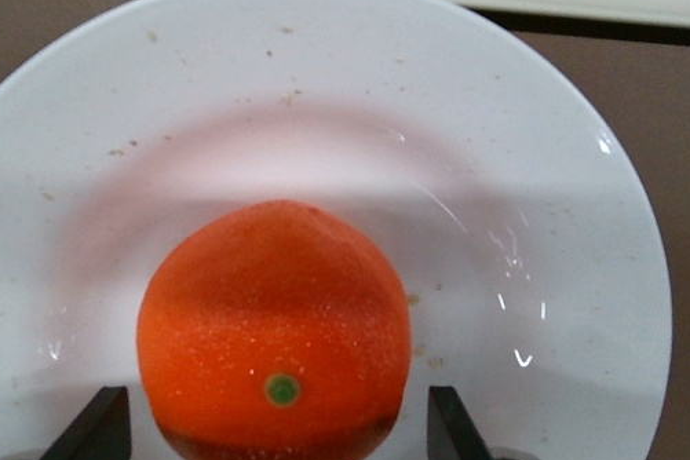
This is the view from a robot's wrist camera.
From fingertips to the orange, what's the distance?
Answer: 2.0 inches.
